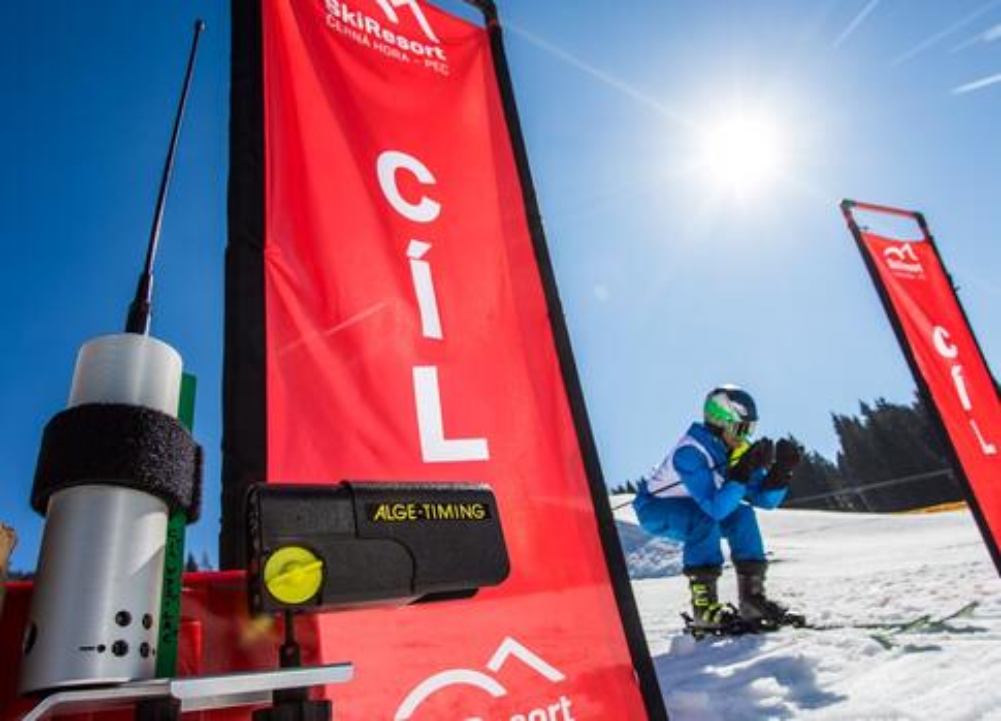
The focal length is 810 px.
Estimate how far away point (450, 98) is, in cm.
254.2
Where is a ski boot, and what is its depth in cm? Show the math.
Location: (758, 600)
Opposite edges: (737, 562), (777, 629)
Size in the image = sqrt((777 - 737)^2 + (629 - 562)^2) = 78 px
Physical size ≈ 36.8 cm
Depth = focal length * physical size / size in the image = 810 * 36.8 / 78 = 382.2 cm
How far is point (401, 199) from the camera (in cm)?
224.8
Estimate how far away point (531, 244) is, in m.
2.44
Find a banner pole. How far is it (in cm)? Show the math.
Location: (921, 379)
Opposite edges: (851, 201), (999, 573)
Size in the image = sqrt((999 - 851)^2 + (573 - 201)^2) = 400 px
Physical size ≈ 194.2 cm
Depth = focal length * physical size / size in the image = 810 * 194.2 / 400 = 393.3 cm
